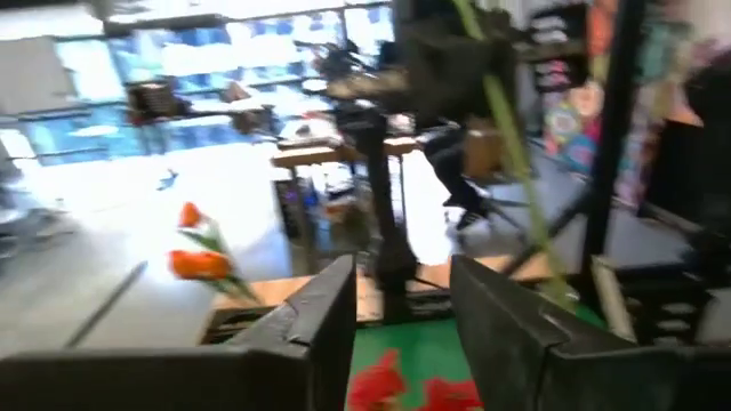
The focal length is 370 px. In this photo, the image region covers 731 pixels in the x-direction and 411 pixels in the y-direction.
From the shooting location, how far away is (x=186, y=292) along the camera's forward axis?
2.356 meters

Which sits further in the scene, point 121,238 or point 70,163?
point 70,163

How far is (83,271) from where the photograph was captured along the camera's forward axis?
2726 mm

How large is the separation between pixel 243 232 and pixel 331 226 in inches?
39.37

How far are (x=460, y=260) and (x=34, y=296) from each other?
3.361m

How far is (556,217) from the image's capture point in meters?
0.634

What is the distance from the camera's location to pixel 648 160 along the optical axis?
237.8cm

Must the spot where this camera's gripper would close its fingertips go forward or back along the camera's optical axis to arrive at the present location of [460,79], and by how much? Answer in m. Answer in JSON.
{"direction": "forward", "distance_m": 0.128}

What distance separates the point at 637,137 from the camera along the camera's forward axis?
240.1cm

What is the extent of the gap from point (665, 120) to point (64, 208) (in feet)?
17.526

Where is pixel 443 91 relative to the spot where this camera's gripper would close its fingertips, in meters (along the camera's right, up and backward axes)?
(0.039, 0.096, -0.134)

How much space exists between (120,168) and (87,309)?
8.929ft

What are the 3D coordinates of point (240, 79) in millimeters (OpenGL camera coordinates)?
(-1436, 1447, -4105)

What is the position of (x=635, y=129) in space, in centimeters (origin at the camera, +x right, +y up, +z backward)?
(175.7, 52.6, -241.7)

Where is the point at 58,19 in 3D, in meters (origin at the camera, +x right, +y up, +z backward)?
(-3.249, 1.981, -3.834)

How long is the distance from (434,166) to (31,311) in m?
2.813

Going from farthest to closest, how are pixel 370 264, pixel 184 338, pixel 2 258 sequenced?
pixel 2 258
pixel 184 338
pixel 370 264

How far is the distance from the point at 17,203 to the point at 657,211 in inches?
223.61

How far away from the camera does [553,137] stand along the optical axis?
3334mm

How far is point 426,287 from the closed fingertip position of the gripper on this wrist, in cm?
67.1

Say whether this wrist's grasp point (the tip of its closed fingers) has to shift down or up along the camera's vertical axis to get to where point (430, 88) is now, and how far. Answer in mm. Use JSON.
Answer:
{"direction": "up", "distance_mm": 99}

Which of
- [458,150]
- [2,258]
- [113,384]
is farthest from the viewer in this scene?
[2,258]

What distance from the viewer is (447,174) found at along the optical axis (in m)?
2.629

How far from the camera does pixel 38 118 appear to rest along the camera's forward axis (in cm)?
403.4

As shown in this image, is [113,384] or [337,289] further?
[337,289]

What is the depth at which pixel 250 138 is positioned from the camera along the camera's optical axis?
4.346 metres

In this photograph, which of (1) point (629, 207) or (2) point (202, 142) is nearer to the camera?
(1) point (629, 207)
